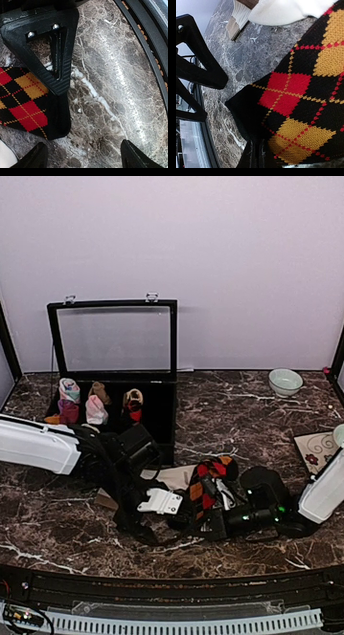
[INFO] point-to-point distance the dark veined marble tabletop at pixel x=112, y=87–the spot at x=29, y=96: 0.095 m
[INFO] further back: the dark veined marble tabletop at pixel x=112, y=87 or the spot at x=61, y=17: The dark veined marble tabletop at pixel x=112, y=87
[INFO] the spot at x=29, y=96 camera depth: 0.128 m
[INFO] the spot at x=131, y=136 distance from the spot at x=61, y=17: 0.140 m
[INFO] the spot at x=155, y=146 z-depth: 0.120 m
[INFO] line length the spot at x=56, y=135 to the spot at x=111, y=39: 0.129 m
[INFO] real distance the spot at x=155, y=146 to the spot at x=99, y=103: 0.095 m
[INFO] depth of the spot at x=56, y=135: 0.125 m
